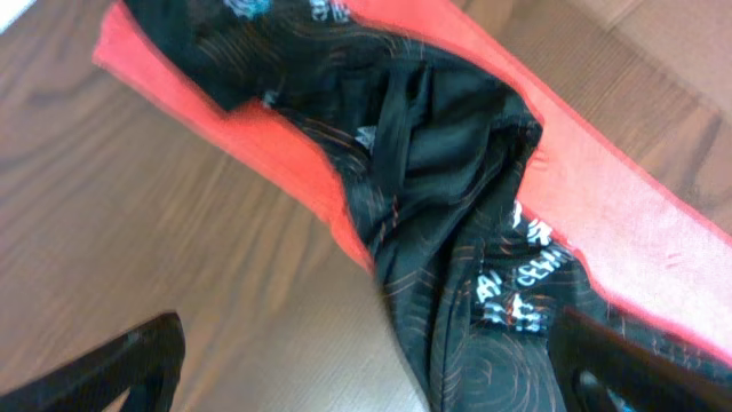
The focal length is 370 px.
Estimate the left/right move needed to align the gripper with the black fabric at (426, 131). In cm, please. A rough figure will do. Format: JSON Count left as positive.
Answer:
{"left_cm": -5}
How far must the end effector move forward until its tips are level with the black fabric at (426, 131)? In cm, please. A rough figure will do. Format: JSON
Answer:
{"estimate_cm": 22}
